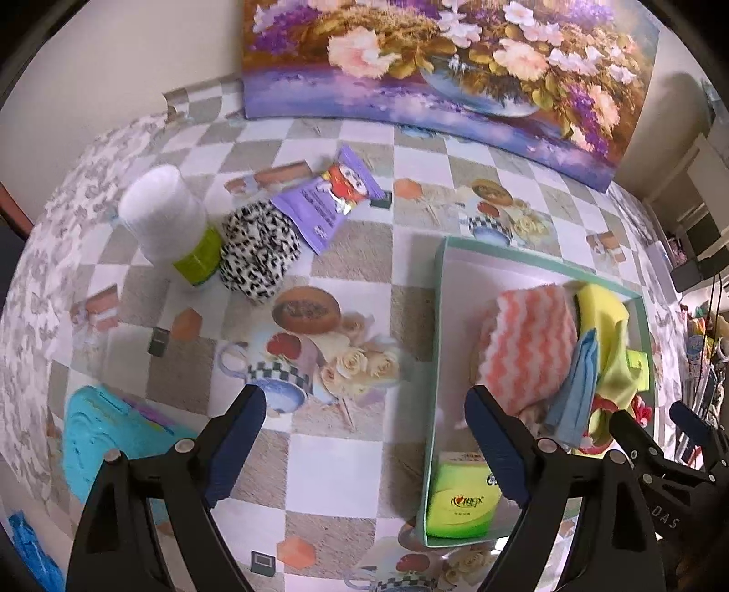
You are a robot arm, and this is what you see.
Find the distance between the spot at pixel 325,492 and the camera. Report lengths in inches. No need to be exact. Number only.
7
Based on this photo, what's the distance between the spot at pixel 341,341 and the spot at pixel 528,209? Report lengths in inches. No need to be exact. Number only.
10
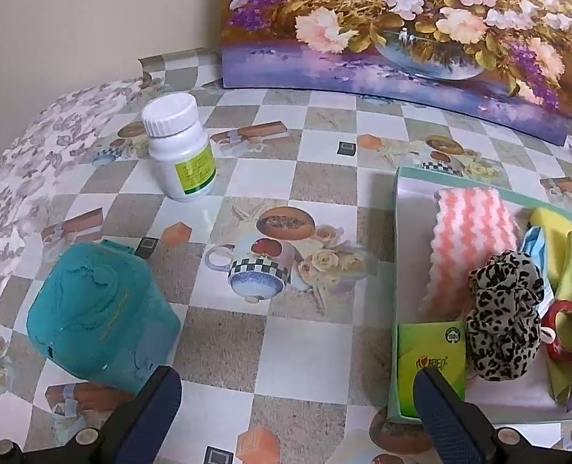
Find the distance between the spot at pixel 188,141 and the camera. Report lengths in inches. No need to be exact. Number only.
11
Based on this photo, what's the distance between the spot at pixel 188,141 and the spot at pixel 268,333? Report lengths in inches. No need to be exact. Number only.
7
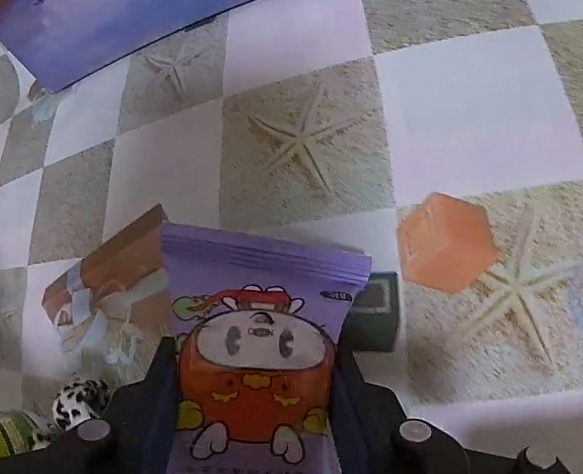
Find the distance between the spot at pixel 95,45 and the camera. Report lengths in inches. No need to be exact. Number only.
8
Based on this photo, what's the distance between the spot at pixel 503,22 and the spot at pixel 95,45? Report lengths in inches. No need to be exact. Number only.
8
